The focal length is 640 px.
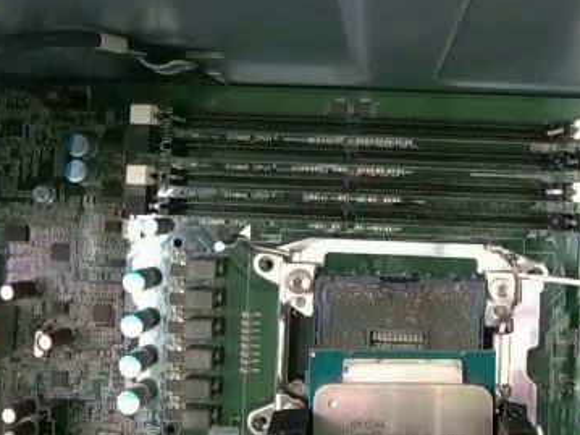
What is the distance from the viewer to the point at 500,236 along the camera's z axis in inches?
8.60

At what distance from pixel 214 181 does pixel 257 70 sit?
1.70 inches

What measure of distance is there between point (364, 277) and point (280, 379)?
4.5 centimetres

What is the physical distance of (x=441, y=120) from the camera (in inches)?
8.64

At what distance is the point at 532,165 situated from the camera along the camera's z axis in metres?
0.214

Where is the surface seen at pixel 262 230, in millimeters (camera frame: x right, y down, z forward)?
(-9, 4, 230)

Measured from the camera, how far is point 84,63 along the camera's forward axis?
0.213 meters

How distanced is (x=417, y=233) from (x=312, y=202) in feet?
0.126

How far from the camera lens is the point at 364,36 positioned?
0.163 meters

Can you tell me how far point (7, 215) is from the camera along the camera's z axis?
0.244 metres

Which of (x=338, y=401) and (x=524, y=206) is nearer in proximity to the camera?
(x=338, y=401)

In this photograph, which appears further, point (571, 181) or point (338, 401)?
point (571, 181)

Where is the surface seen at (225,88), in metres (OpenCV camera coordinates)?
(-0.023, -0.046, 0.232)

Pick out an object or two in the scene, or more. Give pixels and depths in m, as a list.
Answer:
- green motherboard (60, 209): 0.241 m
- open cpu socket (399, 312): 0.222 m

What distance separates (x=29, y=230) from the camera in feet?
0.798

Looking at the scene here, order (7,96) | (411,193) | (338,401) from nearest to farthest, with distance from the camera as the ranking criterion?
(338,401) < (411,193) < (7,96)

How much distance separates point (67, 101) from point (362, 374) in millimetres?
152

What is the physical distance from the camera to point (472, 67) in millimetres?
189
